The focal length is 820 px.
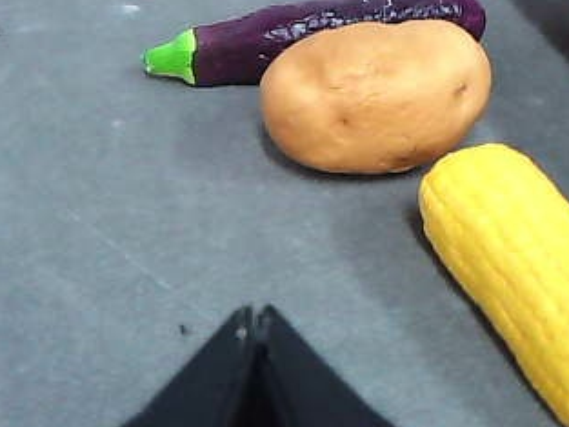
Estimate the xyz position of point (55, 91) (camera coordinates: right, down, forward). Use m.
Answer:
(-0.114, -0.061, 0.404)

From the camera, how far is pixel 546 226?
25.9cm

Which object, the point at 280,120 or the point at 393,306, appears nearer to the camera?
the point at 393,306

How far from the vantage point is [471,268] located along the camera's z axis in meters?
0.271

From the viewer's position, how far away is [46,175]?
0.349 meters

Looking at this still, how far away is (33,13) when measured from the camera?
47.6 cm

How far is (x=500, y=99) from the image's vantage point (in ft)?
1.302

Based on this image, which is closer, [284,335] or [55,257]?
[284,335]

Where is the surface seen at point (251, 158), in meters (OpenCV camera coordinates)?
(-0.014, -0.024, 0.357)

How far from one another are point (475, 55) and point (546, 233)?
0.322ft

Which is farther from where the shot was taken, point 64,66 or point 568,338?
point 64,66

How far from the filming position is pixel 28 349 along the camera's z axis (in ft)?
0.893

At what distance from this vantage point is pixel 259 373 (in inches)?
4.36

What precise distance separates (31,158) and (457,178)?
0.609ft

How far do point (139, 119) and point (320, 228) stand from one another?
11.5 centimetres

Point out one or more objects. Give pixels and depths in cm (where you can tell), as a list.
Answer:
- tuber (379, 99): 31.1 cm
- eggplant (311, 24)

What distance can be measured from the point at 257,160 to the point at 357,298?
0.092m

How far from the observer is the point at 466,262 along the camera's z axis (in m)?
0.274
